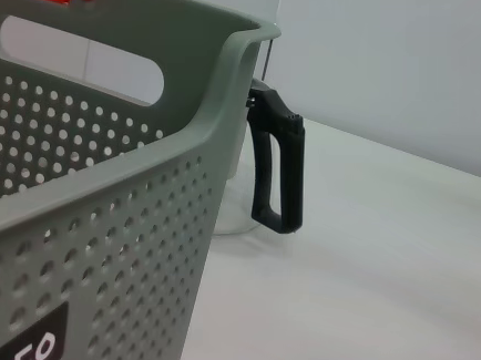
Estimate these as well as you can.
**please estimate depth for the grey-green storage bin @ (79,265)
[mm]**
I'd say 206 millimeters.

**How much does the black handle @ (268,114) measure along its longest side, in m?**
It's about 0.109 meters long.

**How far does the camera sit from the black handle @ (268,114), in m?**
That's 0.502 meters.

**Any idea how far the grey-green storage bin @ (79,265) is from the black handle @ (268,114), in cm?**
Around 30.2 centimeters, point to point.

